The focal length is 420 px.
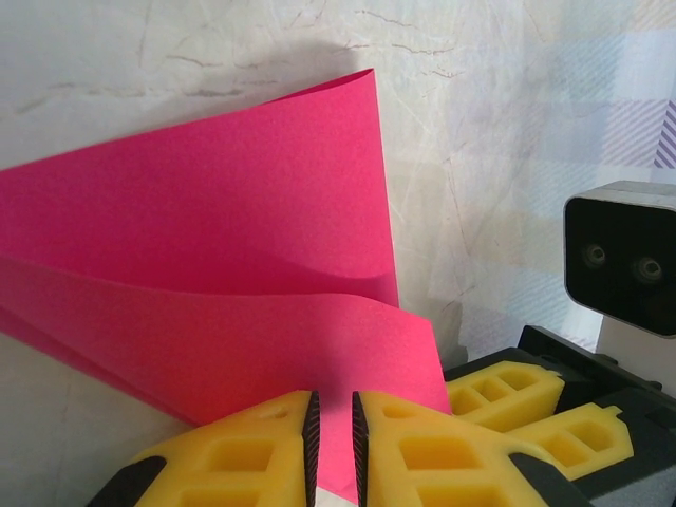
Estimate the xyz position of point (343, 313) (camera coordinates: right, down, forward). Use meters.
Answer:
(0.003, 0.013, 0.090)

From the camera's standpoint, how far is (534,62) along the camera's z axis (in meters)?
0.162

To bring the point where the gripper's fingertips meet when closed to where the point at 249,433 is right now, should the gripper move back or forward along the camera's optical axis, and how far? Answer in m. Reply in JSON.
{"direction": "back", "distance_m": 0.022}

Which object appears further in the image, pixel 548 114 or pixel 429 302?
pixel 548 114

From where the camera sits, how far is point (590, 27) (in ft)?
0.675

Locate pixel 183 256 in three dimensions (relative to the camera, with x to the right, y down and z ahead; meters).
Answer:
(-0.024, 0.000, 0.066)

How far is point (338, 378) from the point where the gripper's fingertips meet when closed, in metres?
0.007

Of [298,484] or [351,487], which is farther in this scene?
[351,487]

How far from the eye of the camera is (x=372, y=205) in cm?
9.5

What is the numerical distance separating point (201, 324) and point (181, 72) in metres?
0.040

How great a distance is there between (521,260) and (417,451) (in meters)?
0.154

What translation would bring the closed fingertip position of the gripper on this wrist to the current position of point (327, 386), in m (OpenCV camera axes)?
(-0.002, -0.006, 0.000)

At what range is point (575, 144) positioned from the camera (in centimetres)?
22.7

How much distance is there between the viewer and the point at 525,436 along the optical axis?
0.374 feet

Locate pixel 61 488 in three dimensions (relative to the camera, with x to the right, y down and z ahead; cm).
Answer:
(-4.1, 3.5, 6.2)

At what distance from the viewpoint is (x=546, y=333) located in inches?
6.71

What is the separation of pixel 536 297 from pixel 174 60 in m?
0.228

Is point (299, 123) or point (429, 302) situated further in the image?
point (429, 302)

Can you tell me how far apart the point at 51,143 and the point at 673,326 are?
6.32 inches

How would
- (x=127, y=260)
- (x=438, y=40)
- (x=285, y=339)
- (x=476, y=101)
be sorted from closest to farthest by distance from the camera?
(x=127, y=260) < (x=285, y=339) < (x=438, y=40) < (x=476, y=101)

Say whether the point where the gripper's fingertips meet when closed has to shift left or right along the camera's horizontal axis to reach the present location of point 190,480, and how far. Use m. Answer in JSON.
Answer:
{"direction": "left", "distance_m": 0.021}

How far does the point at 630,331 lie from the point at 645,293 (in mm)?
25

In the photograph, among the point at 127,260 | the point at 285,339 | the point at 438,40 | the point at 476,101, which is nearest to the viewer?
the point at 127,260

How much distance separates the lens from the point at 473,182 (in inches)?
5.64

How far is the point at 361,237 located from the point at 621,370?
0.116m

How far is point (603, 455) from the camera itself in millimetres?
103

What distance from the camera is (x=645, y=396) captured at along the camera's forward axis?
125 mm
